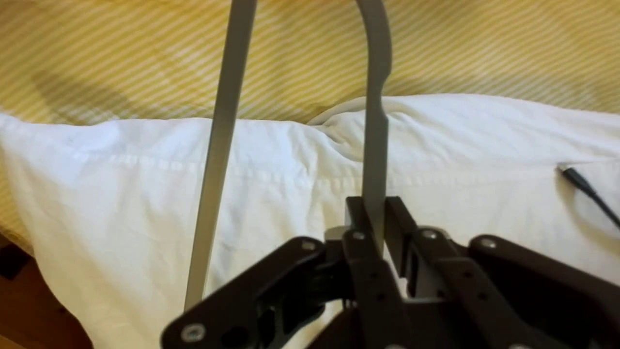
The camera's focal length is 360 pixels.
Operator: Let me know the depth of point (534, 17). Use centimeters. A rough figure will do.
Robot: 36 cm
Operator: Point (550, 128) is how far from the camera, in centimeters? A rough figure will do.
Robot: 32 cm
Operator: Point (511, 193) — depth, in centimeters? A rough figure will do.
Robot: 29 cm
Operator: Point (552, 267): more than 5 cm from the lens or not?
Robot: Yes
